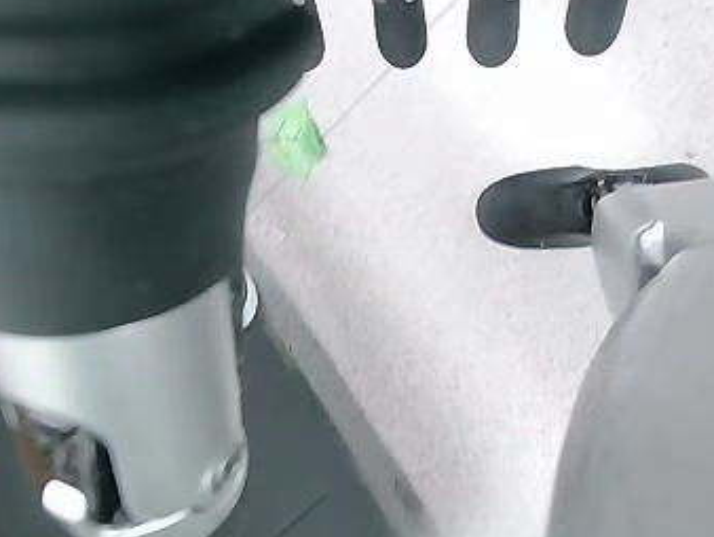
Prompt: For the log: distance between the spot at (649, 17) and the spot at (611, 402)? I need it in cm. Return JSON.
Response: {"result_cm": 43}

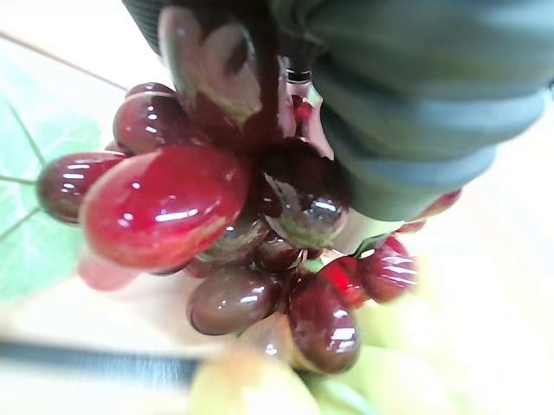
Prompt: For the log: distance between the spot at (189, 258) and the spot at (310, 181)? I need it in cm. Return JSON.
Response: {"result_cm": 4}

